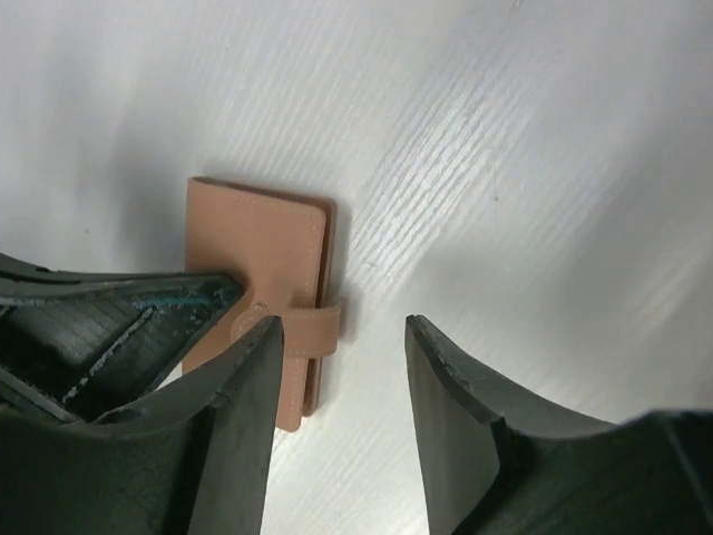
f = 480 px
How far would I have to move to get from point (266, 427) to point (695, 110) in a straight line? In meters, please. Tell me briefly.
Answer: About 0.147 m apart.
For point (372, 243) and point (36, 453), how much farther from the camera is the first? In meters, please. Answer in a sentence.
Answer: Depth difference is 0.160 m.
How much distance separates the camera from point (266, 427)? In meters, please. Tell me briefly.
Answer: Roughly 0.113 m from the viewpoint.
